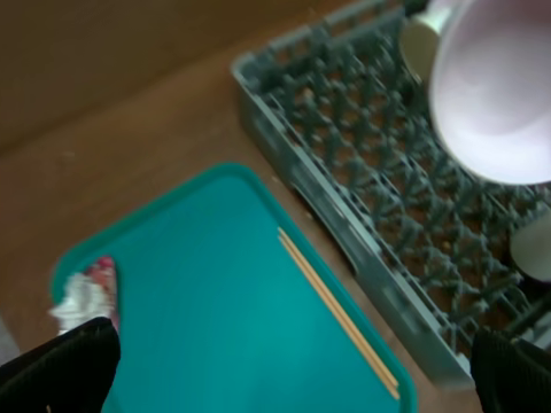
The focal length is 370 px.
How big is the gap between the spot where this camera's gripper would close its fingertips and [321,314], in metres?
0.384

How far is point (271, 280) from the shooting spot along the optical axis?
1.588 feet

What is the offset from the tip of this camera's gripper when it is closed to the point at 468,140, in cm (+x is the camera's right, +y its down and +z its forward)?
(14.0, -8.3, 17.4)

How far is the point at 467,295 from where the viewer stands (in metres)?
0.454

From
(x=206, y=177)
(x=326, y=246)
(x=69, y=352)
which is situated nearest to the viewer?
(x=69, y=352)

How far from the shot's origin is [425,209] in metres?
0.507

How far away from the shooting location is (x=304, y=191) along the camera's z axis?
48.9cm

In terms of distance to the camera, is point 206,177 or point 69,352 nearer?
point 69,352

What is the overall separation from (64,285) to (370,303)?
0.391 m

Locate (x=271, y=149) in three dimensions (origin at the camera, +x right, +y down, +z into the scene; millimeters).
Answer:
(-5, -79, 523)

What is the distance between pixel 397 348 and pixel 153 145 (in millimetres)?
455

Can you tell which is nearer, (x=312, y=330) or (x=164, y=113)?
(x=312, y=330)

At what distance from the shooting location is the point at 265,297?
0.475m

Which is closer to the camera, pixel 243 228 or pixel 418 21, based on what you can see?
pixel 418 21

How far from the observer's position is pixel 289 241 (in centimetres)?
50.2

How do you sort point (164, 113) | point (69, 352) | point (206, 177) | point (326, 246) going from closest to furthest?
point (69, 352)
point (326, 246)
point (206, 177)
point (164, 113)

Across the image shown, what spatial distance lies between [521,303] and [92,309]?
0.520 meters

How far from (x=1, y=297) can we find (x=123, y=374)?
19.9 cm

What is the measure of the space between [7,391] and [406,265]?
18.44 inches

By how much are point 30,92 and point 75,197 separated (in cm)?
16.4

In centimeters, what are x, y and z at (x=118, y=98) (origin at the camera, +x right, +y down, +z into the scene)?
(-25.9, -18.0, 63.2)

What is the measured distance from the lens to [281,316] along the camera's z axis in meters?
0.464

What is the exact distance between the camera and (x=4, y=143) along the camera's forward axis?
59.4 cm

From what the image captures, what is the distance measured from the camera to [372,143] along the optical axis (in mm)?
561

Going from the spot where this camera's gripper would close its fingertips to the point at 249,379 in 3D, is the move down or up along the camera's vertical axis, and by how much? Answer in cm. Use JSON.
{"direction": "down", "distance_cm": 16.8}

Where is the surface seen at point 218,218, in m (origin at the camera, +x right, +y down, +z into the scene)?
(-0.079, 0.017, 0.527)

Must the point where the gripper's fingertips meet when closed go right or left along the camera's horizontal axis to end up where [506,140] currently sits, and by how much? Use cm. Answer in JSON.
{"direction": "right", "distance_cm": 17.3}
